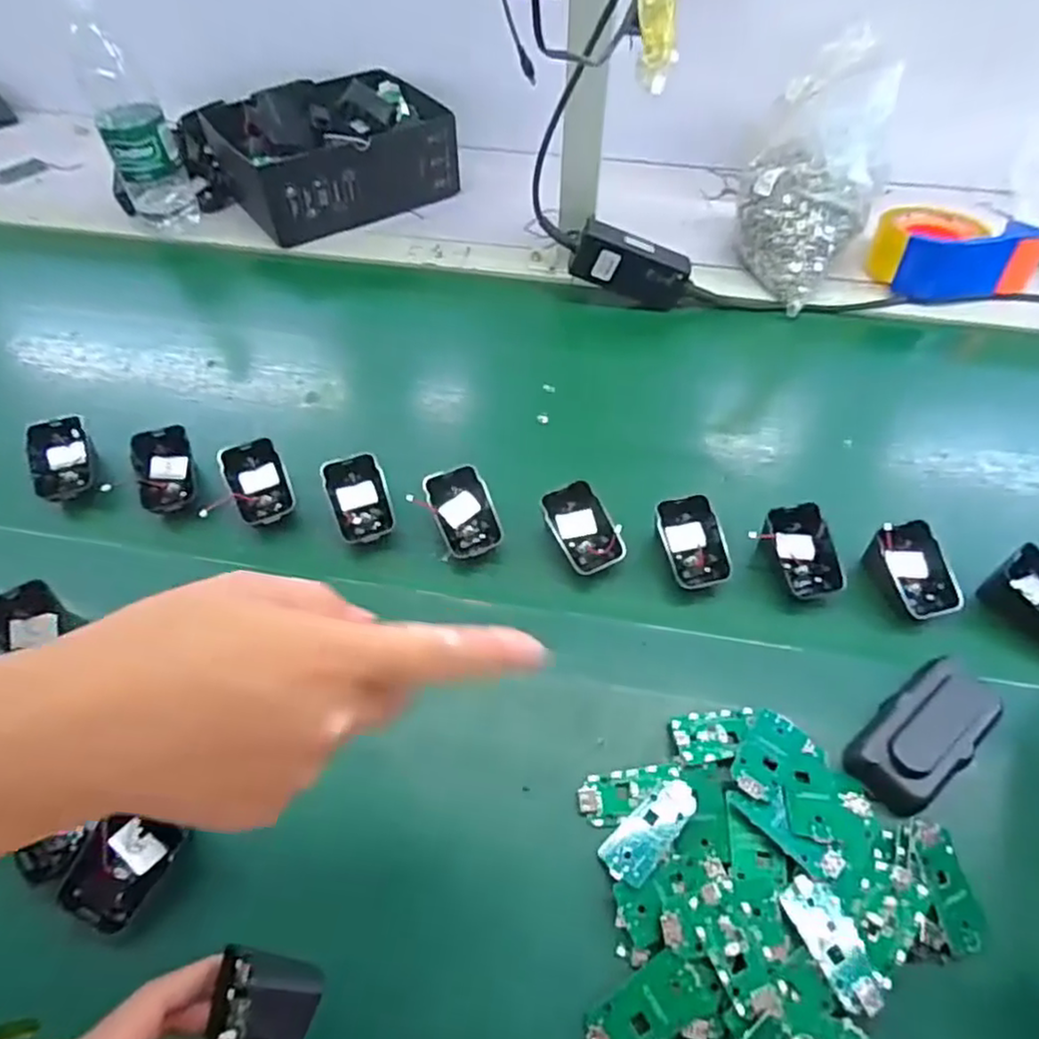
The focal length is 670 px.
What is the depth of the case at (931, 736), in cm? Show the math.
Edges: (986, 683), (874, 799)
True size ≈ 10.1 cm
Size in the image = √((986 − 874)² + (799 − 683)²) = 161 px
Distance = focal length × true size ÷ size in the image = 670 × 10.1 ÷ 161 = 42.0 cm
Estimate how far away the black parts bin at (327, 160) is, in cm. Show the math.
Edges: (226, 184), (455, 118)
True size ≈ 28.4 cm
Size in the image = √((455 − 226)² + (184 − 118)²) = 238 px
Distance = focal length × true size ÷ size in the image = 670 × 28.4 ÷ 238 = 79.9 cm
